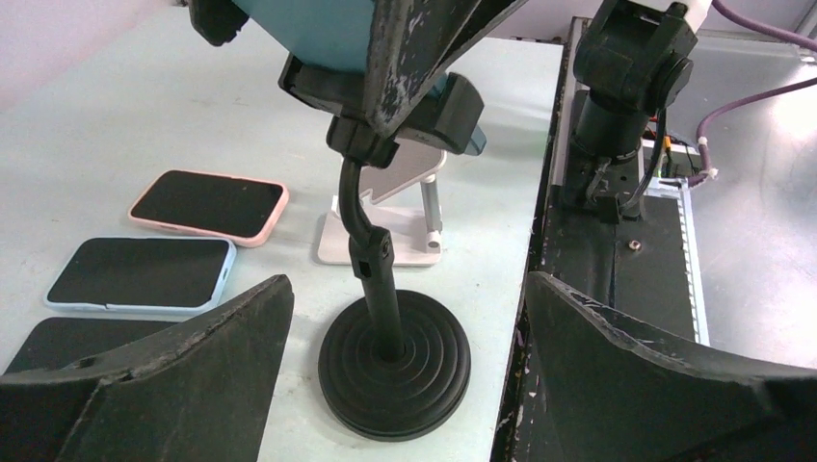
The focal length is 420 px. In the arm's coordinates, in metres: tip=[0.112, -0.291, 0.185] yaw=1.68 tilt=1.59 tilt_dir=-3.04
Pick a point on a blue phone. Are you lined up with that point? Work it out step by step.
Blue phone: at (128, 274)
Spot straight below the gripper: (419, 420)
Error right in the image ≈ -0.254 m
Error up in the image ≈ 0.123 m
Image right, in the arm's axes = (cos(yaw), sin(yaw)) = (cos(1.68), sin(1.68)) = (-0.109, 0.994)
Image up, in the arm's axes = (-sin(yaw), cos(yaw)) = (-0.994, -0.109)
Move = error right · image right + error up · image up = -0.254 · (-0.109, 0.994) + 0.123 · (-0.994, -0.109) = (-0.095, -0.266) m
Goal = tip + move = (0.112, -0.291) + (-0.095, -0.266) = (0.017, -0.557) m
Length of the move = √((-0.095)² + (-0.266)²) = 0.282 m
Lined up (within 0.02 m)? 0.282 ≥ 0.02, so no
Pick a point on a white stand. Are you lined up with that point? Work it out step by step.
White stand: at (412, 223)
Spot straight below the gripper: (419, 420)
Error right in the image ≈ -0.004 m
Error up in the image ≈ 0.178 m
Image right, in the arm's axes = (cos(yaw), sin(yaw)) = (cos(1.68), sin(1.68)) = (-0.109, 0.994)
Image up, in the arm's axes = (-sin(yaw), cos(yaw)) = (-0.994, -0.109)
Move = error right · image right + error up · image up = -0.004 · (-0.109, 0.994) + 0.178 · (-0.994, -0.109) = (-0.176, -0.023) m
Goal = tip + move = (0.112, -0.291) + (-0.176, -0.023) = (-0.064, -0.314) m
Length of the move = √((-0.176)² + (-0.023)²) = 0.177 m
Lined up (within 0.02 m)? 0.177 ≥ 0.02, so no
